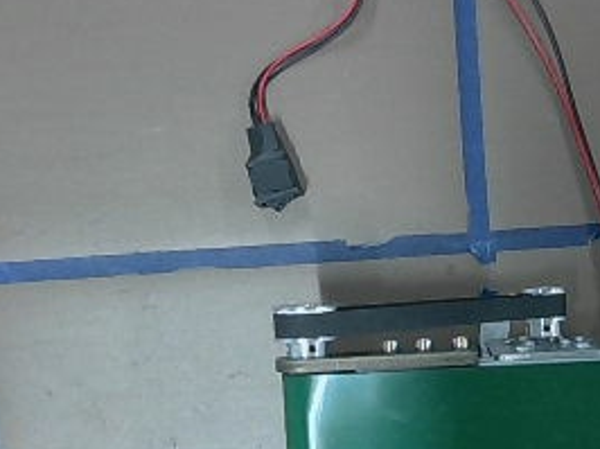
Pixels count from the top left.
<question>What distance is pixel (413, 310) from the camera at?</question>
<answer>42.3 centimeters.</answer>
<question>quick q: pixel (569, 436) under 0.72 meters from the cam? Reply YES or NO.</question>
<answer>YES.</answer>
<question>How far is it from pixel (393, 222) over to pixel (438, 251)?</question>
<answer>2.5 centimeters.</answer>
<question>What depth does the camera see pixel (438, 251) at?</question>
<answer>47.9 centimeters.</answer>
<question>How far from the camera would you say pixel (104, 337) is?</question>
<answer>49.8 centimeters.</answer>
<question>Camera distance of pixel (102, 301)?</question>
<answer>49.8 centimeters.</answer>
